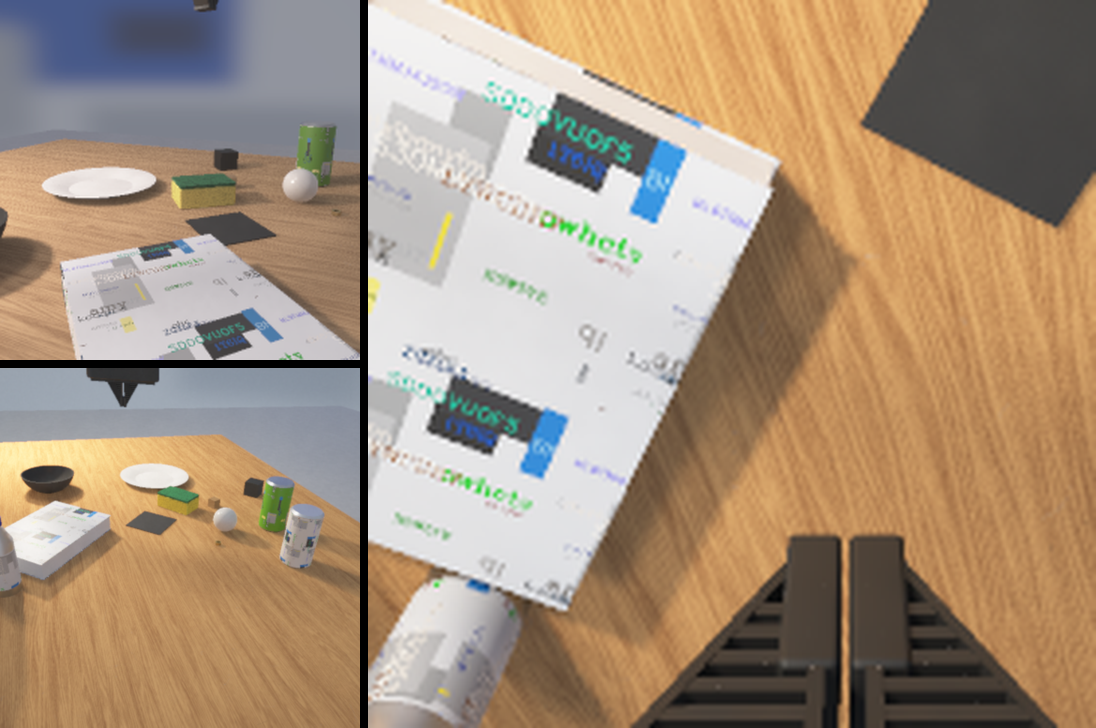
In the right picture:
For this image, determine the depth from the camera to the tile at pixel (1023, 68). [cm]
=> 33.3 cm
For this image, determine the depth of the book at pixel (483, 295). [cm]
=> 38.1 cm
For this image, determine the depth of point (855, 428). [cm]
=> 43.3 cm
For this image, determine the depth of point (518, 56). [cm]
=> 34.8 cm
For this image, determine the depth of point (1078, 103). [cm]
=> 33.7 cm
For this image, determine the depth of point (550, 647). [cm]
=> 53.0 cm
